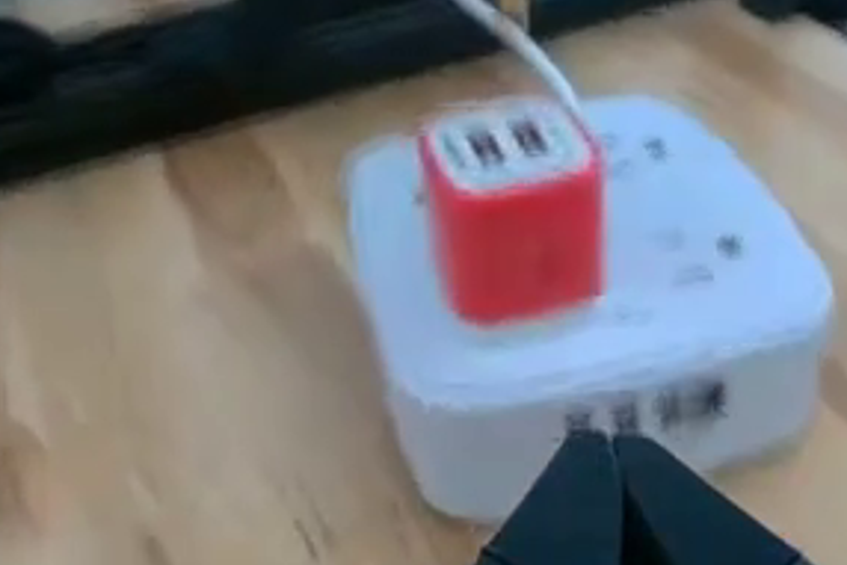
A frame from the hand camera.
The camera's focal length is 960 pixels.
**Question:** Sorting the image centre and the white charging block seen at 679,362 by x descending, which comes first, the centre or the object?
**Answer:** the object

**Question:** To make the red USB block seen at 507,149 bump the white charging block seen at 679,362 by a sideways shove, should the shove go rightward or leftward, as the camera sees it?
**Answer:** rightward

